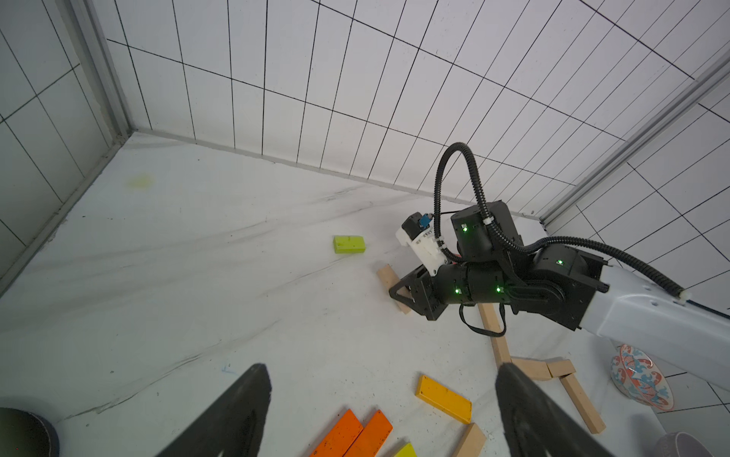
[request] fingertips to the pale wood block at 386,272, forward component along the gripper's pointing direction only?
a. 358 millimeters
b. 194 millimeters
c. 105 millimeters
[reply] a.
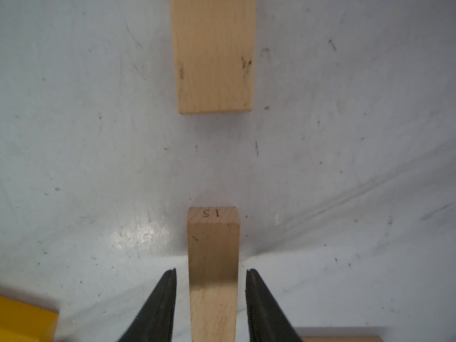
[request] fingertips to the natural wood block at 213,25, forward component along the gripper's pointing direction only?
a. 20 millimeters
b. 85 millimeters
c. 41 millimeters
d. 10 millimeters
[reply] a.
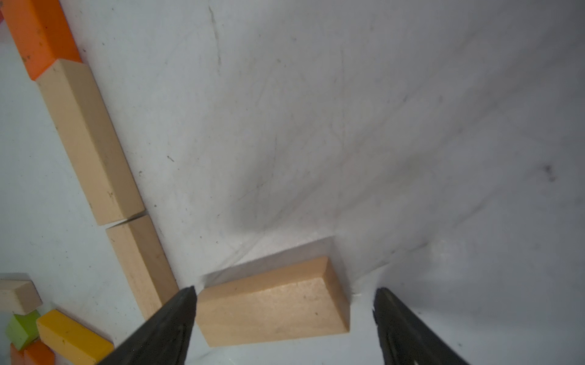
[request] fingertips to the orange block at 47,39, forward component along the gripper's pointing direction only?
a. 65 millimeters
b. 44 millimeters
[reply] a.
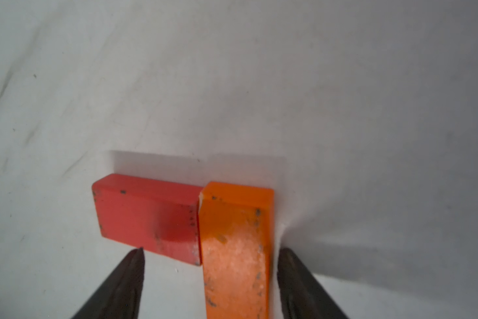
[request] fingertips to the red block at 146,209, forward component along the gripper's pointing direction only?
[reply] 13 millimeters.
